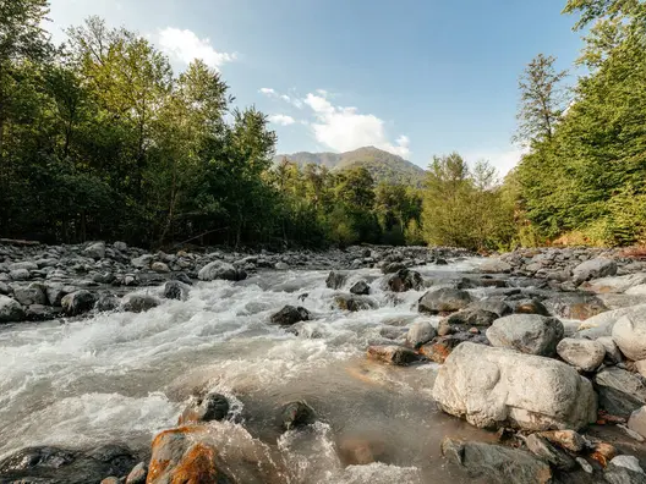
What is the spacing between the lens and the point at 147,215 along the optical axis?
46.0ft

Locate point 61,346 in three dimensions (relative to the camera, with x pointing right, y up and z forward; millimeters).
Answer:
(-3839, -1537, 4426)

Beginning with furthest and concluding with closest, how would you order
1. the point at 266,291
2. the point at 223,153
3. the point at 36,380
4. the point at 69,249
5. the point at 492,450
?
the point at 223,153 → the point at 69,249 → the point at 266,291 → the point at 36,380 → the point at 492,450

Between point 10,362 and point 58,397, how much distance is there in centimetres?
134

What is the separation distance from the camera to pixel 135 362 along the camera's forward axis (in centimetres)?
412

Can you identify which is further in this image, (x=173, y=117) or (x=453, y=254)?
(x=453, y=254)

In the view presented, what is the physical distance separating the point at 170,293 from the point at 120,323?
5.58 feet

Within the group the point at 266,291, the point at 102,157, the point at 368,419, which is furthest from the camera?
the point at 102,157

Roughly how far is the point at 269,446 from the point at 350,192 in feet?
178

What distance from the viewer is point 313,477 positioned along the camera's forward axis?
2132mm

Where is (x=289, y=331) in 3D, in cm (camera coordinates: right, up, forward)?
(-61, -165, 543)

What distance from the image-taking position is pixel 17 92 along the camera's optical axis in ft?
37.7

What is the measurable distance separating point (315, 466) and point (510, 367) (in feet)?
6.35

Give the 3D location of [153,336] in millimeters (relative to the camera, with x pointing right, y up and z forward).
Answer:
(-2886, -1616, 5093)

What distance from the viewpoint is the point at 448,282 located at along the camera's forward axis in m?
8.52

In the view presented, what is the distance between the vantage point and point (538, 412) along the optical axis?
243 centimetres

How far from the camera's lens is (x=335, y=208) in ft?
122

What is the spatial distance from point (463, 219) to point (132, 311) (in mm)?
23856

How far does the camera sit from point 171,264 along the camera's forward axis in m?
11.3

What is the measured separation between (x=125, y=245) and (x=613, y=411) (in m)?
15.7

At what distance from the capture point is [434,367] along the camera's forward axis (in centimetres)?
384

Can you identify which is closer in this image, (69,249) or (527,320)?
(527,320)

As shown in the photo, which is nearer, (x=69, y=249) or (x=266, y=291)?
(x=266, y=291)
